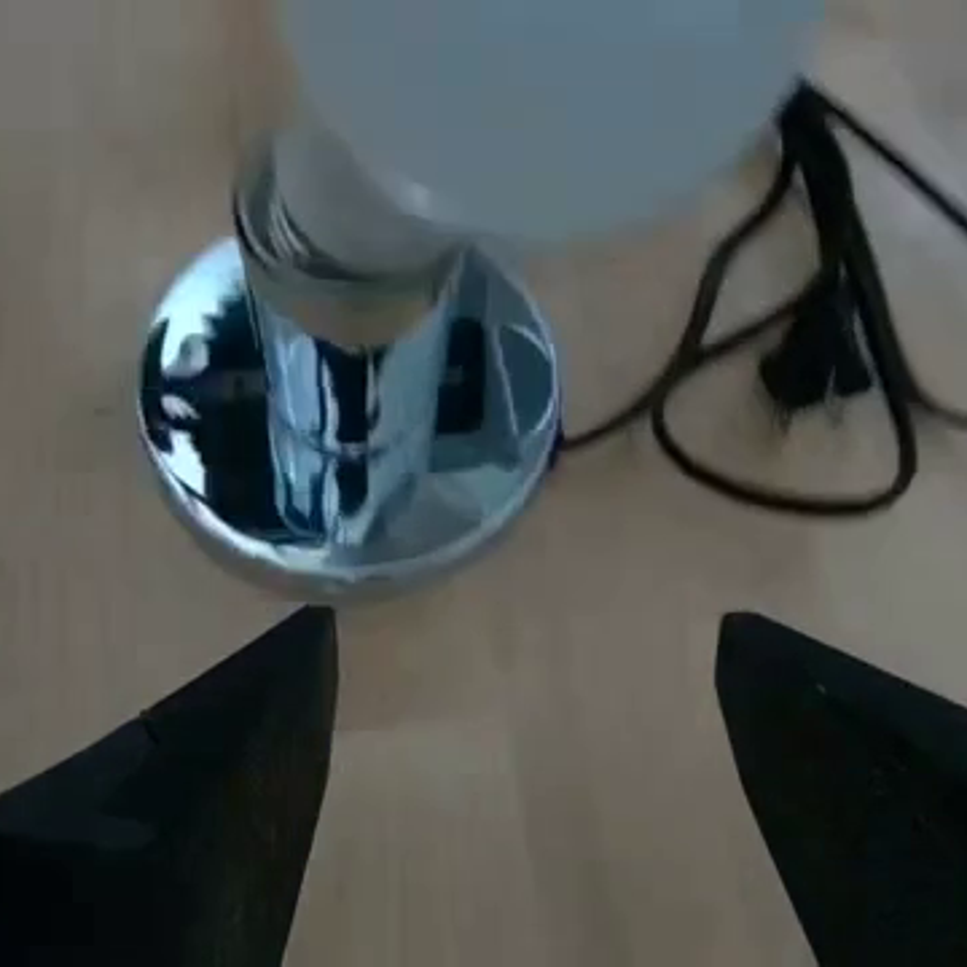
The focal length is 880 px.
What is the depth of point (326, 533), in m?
0.20
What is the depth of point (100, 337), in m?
0.23
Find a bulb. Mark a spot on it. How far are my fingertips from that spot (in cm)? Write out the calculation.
Where the fingertips would meet: pixel (526, 638), depth: about 10.9 cm
Bulb: pixel (535, 119), depth: about 9.1 cm
Forward = object depth - fingertip depth = 9.1 - 10.9 = -1.8 cm
Right of the fingertips: about -0.1 cm
Down from the fingertips: about -5.7 cm
Straight-line distance = sqrt(forward^2 + right^2 + down^2) = sqrt((-1.8)^2 + (-0.1)^2 + (-5.7)^2) = 6.0 cm
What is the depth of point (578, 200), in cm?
9.4
